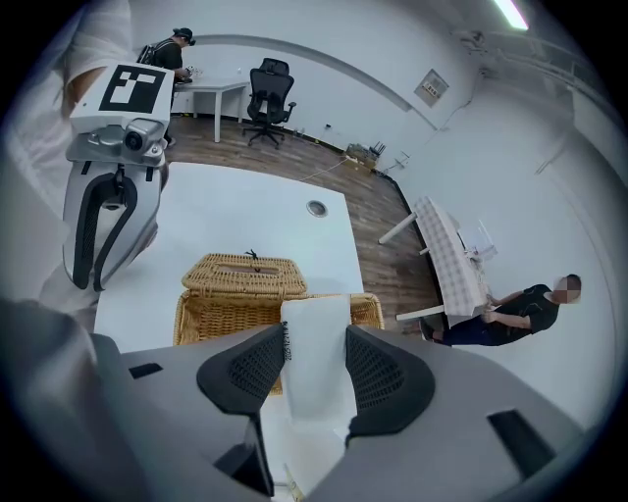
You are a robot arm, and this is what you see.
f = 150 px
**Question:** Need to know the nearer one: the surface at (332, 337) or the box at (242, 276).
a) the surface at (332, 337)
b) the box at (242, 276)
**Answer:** a) the surface at (332, 337)

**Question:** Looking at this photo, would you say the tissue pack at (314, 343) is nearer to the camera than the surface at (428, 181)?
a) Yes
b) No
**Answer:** a) Yes

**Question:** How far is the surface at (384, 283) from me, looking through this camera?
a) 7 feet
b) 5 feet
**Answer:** b) 5 feet

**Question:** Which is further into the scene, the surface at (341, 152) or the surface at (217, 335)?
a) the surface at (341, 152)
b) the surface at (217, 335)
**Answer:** a) the surface at (341, 152)

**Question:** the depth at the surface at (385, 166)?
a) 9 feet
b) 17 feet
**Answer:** a) 9 feet

